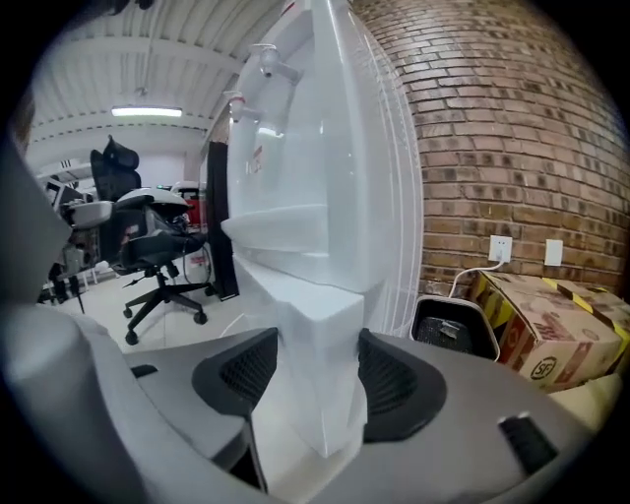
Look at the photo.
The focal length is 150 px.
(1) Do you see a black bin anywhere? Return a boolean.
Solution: true
